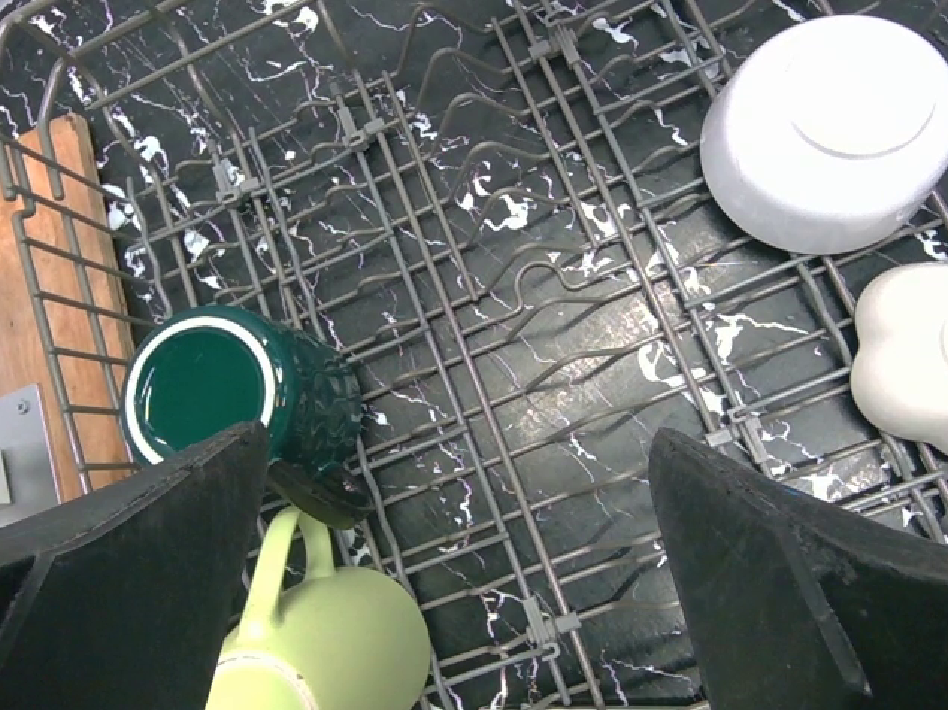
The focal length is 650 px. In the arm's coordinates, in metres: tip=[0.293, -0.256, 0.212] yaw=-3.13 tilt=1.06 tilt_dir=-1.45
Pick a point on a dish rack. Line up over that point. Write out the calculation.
Dish rack: at (423, 197)
Spot straight below the gripper: (533, 462)
Gap right in the image ≈ -0.059 m
Gap up in the image ≈ 0.150 m
Image right, in the arm's axes = (cos(yaw), sin(yaw)) = (cos(-3.13), sin(-3.13)) = (-1.000, -0.012)
Image up, in the arm's axes = (-sin(yaw), cos(yaw)) = (0.012, -1.000)
Move = gap right × image right + gap up × image up = -0.059 × (-1.000, -0.012) + 0.150 × (0.012, -1.000) = (0.061, -0.149) m
Goal = tip + move = (0.293, -0.256) + (0.061, -0.149) = (0.354, -0.405) m
Distance to move = √(0.061² + (-0.149)²) = 0.161 m
Already lined up (within 0.02 m)? 0.161 ≥ 0.02, so no
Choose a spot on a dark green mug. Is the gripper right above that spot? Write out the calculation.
Dark green mug: at (229, 369)
Spot straight below the gripper: (533, 462)
Gap right in the image ≈ -0.120 m
Gap up in the image ≈ 0.037 m
Image right, in the arm's axes = (cos(yaw), sin(yaw)) = (cos(-3.13), sin(-3.13)) = (-1.000, -0.012)
Image up, in the arm's axes = (-sin(yaw), cos(yaw)) = (0.012, -1.000)
Move = gap right × image right + gap up × image up = -0.120 × (-1.000, -0.012) + 0.037 × (0.012, -1.000) = (0.120, -0.036) m
Goal = tip + move = (0.293, -0.256) + (0.120, -0.036) = (0.413, -0.292) m
Distance to move = √(0.120² + (-0.036)²) = 0.125 m
Lined up (within 0.02 m)? 0.125 ≥ 0.02, so no
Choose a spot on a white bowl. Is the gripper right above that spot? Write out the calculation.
White bowl: at (832, 130)
Spot straight below the gripper: (533, 462)
Gap right in the image ≈ 0.135 m
Gap up in the image ≈ 0.134 m
Image right, in the arm's axes = (cos(yaw), sin(yaw)) = (cos(-3.13), sin(-3.13)) = (-1.000, -0.012)
Image up, in the arm's axes = (-sin(yaw), cos(yaw)) = (0.012, -1.000)
Move = gap right × image right + gap up × image up = 0.135 × (-1.000, -0.012) + 0.134 × (0.012, -1.000) = (-0.133, -0.136) m
Goal = tip + move = (0.293, -0.256) + (-0.133, -0.136) = (0.160, -0.392) m
Distance to move = √((-0.133)² + (-0.136)²) = 0.190 m
Lined up (within 0.02 m)? 0.190 ≥ 0.02, so no
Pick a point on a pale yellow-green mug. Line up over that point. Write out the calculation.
Pale yellow-green mug: at (326, 649)
Spot straight below the gripper: (533, 462)
Gap right in the image ≈ -0.074 m
Gap up in the image ≈ -0.074 m
Image right, in the arm's axes = (cos(yaw), sin(yaw)) = (cos(-3.13), sin(-3.13)) = (-1.000, -0.012)
Image up, in the arm's axes = (-sin(yaw), cos(yaw)) = (0.012, -1.000)
Move = gap right × image right + gap up × image up = -0.074 × (-1.000, -0.012) + (-0.074) × (0.012, -1.000) = (0.073, 0.075) m
Goal = tip + move = (0.293, -0.256) + (0.073, 0.075) = (0.366, -0.181) m
Distance to move = √(0.073² + 0.075²) = 0.105 m
Already lined up (within 0.02 m)? 0.105 ≥ 0.02, so no
